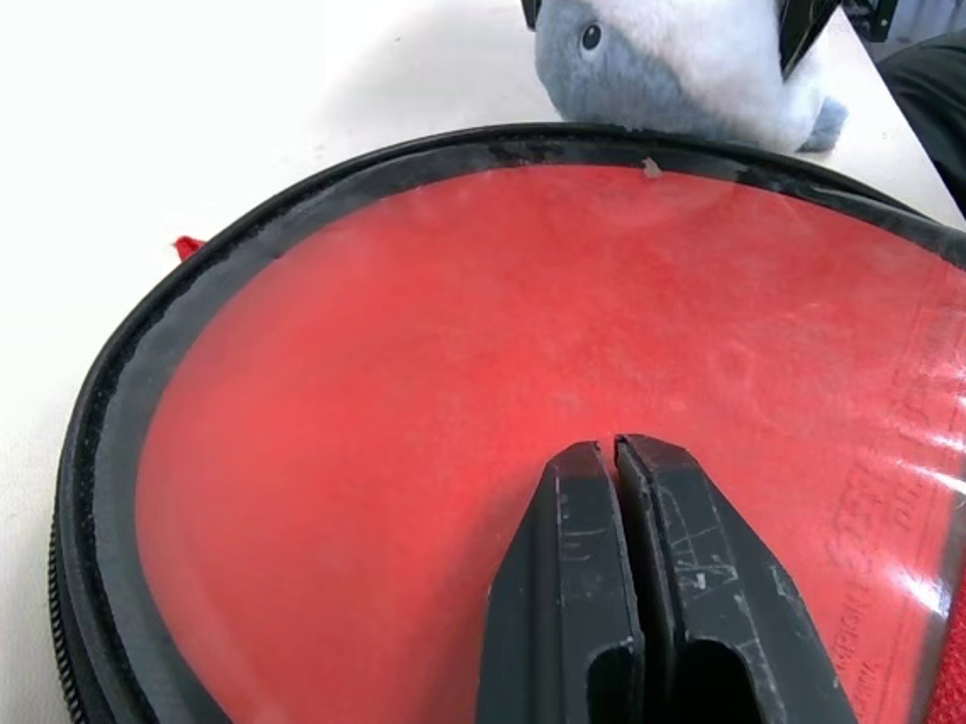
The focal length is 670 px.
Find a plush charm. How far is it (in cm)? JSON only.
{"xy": [675, 55], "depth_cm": 16.7}
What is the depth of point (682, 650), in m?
0.06
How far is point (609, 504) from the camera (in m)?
0.08
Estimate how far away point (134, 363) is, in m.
0.12
